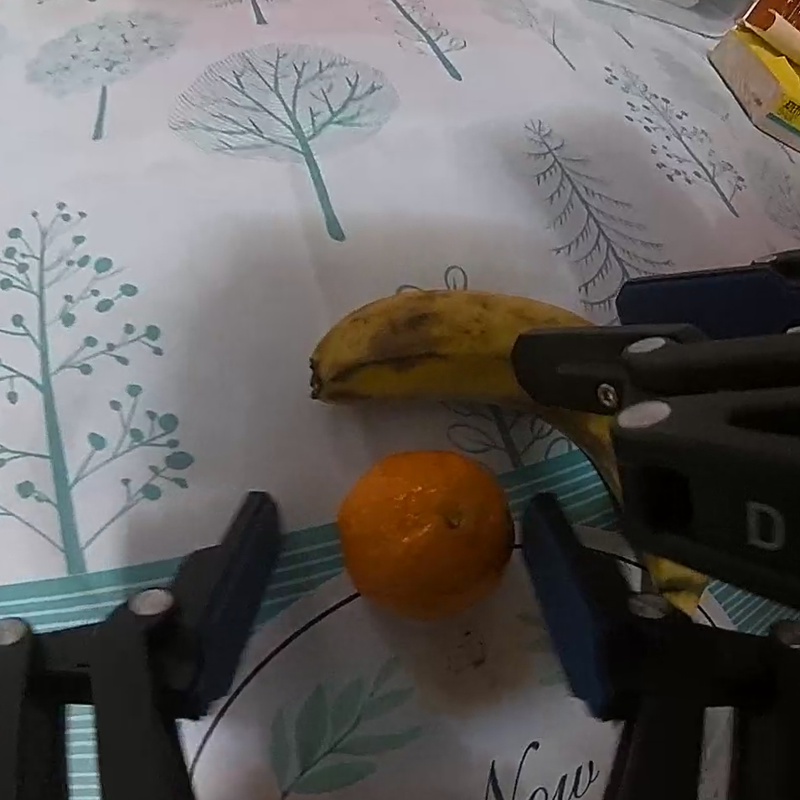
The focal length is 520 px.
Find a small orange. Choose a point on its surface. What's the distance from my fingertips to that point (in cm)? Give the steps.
Where the fingertips would meet: pixel (392, 508), depth ≈ 13.1 cm
Small orange: pixel (426, 522), depth ≈ 10.2 cm
Ahead = object depth - fingertip depth = 10.2 - 13.1 = -2.9 cm
Right of the fingertips ≈ 0.7 cm
Down from the fingertips ≈ -0.4 cm
Straight-line distance = √(ahead² + right² + down²) = √((-2.9)² + 0.7² + (-0.4)²) = 3.0 cm
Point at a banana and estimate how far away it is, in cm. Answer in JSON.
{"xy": [412, 344], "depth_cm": 12.5}
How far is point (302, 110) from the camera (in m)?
0.193
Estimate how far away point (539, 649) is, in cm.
12.6
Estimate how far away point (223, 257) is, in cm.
15.7
